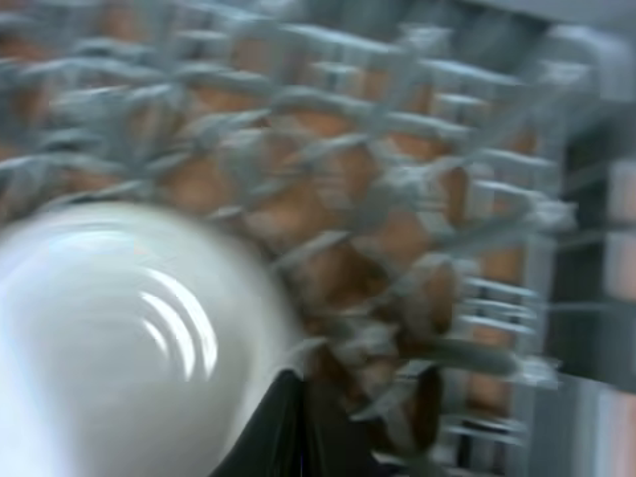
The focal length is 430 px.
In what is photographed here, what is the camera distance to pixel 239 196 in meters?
0.217

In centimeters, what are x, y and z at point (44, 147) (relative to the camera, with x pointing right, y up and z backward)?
(-13.6, 4.5, -20.5)

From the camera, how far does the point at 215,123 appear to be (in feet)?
0.726

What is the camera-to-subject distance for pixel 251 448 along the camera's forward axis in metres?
0.061

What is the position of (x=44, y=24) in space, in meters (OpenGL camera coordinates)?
(-0.142, 0.111, -0.214)

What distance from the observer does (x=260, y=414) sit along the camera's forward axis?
7.2cm

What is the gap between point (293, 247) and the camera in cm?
21.6

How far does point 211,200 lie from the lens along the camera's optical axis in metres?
0.214

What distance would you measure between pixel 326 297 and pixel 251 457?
156 mm

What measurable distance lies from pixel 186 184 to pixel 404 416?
0.156 metres

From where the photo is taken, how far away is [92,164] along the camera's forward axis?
8.27 inches

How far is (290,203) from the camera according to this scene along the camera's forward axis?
220 mm

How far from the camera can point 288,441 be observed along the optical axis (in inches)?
2.61

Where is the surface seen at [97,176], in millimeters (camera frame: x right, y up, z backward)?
(-111, 31, -210)
